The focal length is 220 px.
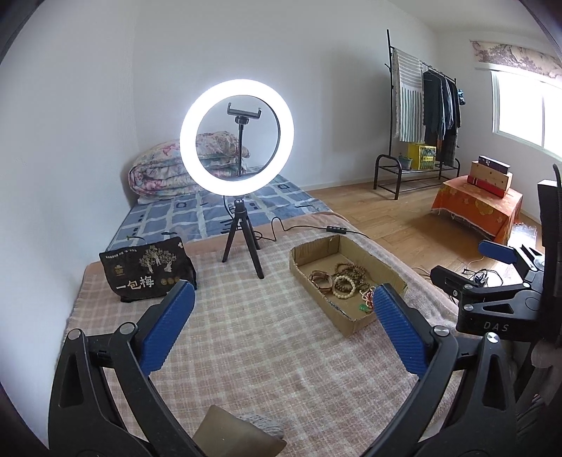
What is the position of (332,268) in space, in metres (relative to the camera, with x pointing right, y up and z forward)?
(0.133, -0.122, 0.551)

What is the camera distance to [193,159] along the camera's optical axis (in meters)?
0.395

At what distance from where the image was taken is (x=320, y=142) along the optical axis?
1.931m

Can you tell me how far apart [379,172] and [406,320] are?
2.456 metres

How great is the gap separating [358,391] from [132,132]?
179.0 centimetres

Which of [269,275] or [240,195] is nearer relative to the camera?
[240,195]

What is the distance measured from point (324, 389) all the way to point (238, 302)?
0.898 feet

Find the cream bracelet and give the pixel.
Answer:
(343, 285)

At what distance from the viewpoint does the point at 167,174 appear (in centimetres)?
111.6

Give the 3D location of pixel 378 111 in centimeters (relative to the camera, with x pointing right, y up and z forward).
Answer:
(104.7, 119.5, 197.2)

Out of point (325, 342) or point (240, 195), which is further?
point (240, 195)

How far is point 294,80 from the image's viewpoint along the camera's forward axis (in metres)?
1.577

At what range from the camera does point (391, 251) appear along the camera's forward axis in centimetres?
115.0

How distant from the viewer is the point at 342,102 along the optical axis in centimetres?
181.3

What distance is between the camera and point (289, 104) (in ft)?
5.480

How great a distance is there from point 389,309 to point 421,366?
0.120ft

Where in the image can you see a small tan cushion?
(231,434)

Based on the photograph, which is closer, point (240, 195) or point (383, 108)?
point (240, 195)

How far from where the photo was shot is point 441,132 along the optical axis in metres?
1.661
